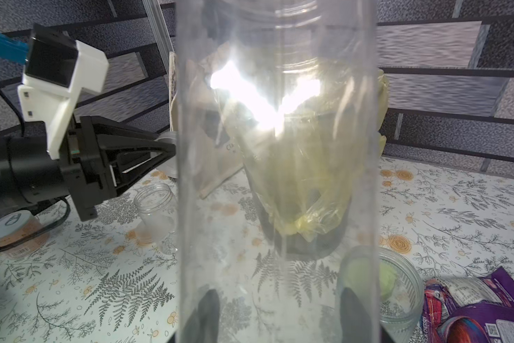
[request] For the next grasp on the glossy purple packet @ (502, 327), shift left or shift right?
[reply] Right
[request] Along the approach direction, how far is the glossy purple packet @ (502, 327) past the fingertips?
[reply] 11.1 cm
